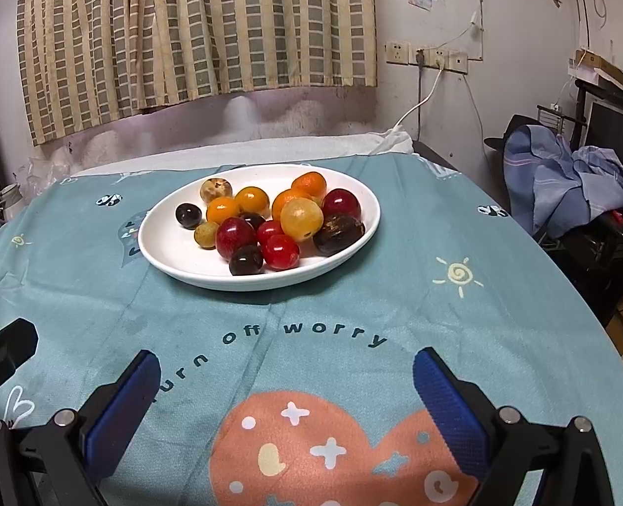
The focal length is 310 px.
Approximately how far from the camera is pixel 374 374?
176 mm

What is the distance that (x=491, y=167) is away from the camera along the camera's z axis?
1131mm

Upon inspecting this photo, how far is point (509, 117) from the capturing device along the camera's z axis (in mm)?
1010

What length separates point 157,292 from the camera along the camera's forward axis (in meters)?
0.252

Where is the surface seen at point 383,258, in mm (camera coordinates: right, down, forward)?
(65, 5, 270)

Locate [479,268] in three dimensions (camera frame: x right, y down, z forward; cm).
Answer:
(14.9, 1.2, 24.1)

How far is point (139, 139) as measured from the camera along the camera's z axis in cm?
102.8

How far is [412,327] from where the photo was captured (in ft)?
0.658

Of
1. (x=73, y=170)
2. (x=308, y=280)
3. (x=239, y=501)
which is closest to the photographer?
(x=239, y=501)

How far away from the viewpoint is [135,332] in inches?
8.36

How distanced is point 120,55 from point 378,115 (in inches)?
37.57

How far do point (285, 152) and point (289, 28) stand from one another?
24.00 inches

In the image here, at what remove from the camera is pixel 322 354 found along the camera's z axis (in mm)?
194

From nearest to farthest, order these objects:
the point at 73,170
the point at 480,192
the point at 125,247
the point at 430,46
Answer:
the point at 125,247 < the point at 480,192 < the point at 430,46 < the point at 73,170

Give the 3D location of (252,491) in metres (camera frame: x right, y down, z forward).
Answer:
(-0.028, 0.121, 0.118)

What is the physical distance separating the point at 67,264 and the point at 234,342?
0.267 meters

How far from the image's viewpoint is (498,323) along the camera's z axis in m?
0.189

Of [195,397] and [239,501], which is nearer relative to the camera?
[239,501]

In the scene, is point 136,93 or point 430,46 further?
point 430,46

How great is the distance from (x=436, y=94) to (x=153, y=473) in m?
1.275

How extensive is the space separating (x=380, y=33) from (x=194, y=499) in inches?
48.81

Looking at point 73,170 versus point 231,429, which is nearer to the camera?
point 231,429

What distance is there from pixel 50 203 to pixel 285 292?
573mm
